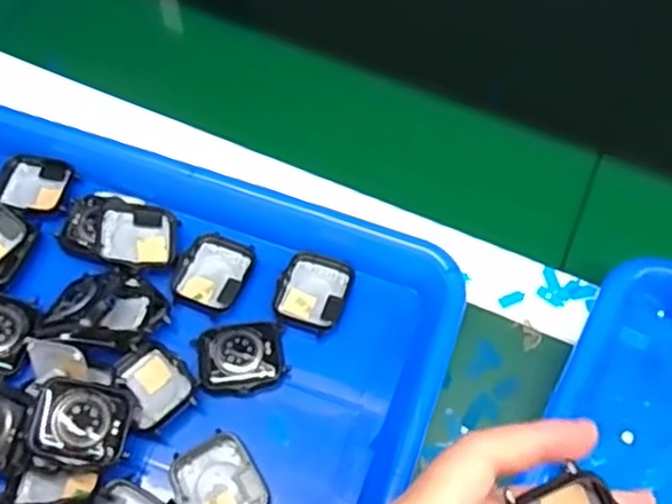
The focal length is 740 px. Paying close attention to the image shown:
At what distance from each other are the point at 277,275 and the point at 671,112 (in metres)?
0.93

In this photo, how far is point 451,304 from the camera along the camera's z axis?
0.38m

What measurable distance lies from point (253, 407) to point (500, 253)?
170 millimetres

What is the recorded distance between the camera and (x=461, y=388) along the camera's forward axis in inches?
15.31

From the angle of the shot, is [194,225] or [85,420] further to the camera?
[194,225]

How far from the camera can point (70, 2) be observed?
848mm

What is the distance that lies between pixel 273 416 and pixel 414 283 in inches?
4.12

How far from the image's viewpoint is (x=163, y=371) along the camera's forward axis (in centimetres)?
37.8

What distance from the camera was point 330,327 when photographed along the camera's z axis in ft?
1.29

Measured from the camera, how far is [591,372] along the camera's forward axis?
367 mm

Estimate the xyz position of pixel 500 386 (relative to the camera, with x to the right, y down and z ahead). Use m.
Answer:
(0.087, 0.071, 0.388)

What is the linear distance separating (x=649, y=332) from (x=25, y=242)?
34.4 centimetres

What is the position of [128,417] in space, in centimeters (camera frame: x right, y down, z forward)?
(-9.8, 7.8, 34.8)

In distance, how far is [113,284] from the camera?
380 mm

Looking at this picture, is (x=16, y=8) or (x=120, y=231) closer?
(x=120, y=231)

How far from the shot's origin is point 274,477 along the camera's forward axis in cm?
36.2

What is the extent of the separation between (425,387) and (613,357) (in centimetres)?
10.7

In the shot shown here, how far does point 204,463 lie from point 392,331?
117 millimetres

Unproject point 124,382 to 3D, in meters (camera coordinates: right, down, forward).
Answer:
(-0.107, 0.066, 0.372)

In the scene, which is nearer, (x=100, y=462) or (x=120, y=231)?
(x=100, y=462)

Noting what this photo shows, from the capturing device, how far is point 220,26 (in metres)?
0.94

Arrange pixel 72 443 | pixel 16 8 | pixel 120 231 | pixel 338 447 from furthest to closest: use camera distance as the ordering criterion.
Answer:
pixel 16 8, pixel 120 231, pixel 338 447, pixel 72 443

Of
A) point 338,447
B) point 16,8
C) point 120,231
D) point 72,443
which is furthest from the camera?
point 16,8
